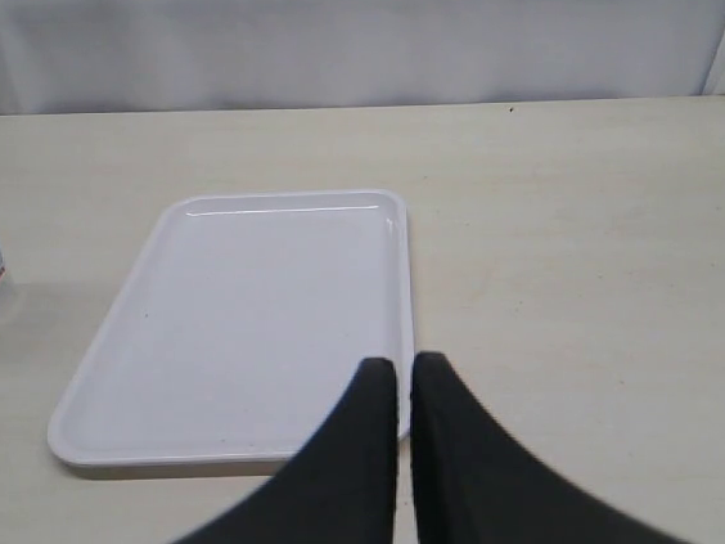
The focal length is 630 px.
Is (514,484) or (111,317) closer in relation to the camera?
(514,484)

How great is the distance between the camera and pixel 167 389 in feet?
1.253

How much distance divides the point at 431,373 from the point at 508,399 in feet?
0.895

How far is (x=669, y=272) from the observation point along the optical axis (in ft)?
1.476

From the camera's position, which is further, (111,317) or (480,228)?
(480,228)

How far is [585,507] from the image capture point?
0.066 meters

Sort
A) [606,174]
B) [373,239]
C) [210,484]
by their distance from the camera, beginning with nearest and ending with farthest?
[210,484] → [373,239] → [606,174]

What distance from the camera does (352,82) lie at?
712mm

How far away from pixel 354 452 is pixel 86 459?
29.9cm

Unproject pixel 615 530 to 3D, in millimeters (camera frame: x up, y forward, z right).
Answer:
(-24, 60, 24)

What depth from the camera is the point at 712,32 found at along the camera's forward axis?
0.662 meters

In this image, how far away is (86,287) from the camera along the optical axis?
46.7cm

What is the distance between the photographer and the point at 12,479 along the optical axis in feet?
1.108

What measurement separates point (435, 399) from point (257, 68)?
66.9cm

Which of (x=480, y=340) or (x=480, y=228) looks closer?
(x=480, y=340)

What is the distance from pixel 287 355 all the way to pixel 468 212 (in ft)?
0.692

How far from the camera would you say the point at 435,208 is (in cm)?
53.3

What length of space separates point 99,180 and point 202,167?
9.4cm

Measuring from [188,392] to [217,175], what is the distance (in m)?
0.277

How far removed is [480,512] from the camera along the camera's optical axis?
6.5cm

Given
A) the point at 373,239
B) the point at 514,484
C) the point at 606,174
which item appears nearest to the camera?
the point at 514,484

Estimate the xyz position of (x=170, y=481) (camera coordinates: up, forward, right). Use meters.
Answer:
(-0.107, 0.331, -0.098)

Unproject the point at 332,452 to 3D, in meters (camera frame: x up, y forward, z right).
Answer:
(-0.023, 0.082, -0.004)
